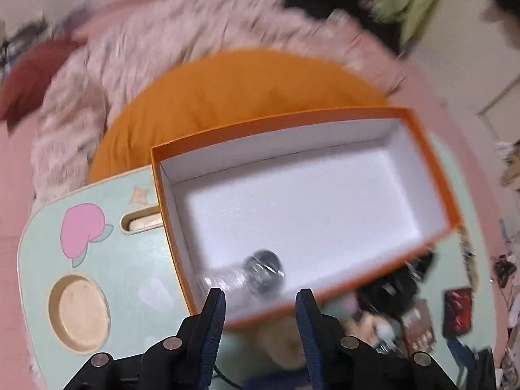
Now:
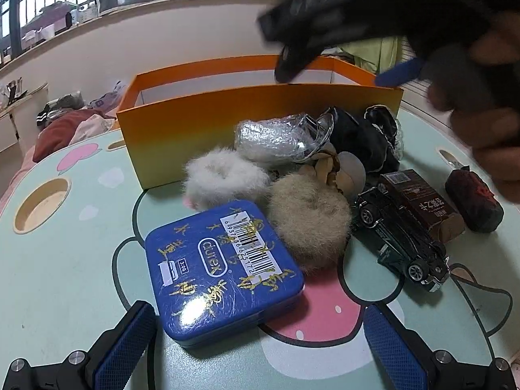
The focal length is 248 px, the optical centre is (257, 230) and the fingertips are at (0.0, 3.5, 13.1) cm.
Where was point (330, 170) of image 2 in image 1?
[372, 329]
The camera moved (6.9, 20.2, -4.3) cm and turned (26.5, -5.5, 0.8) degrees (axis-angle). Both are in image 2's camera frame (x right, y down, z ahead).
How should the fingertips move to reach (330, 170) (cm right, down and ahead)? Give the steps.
Match in image 1: (372, 329)
Lens distortion: too large to triangulate
Estimated depth ≈ 16.0 cm
Right of the camera ≈ 5.0 cm
Down from the camera ≈ -4.1 cm
Offset = (right, down, depth) - fingertips = (5.0, -4.1, 16.0) - (0.0, 3.5, 13.1) = (5.0, -7.6, 2.9) cm
Between the fingers? no
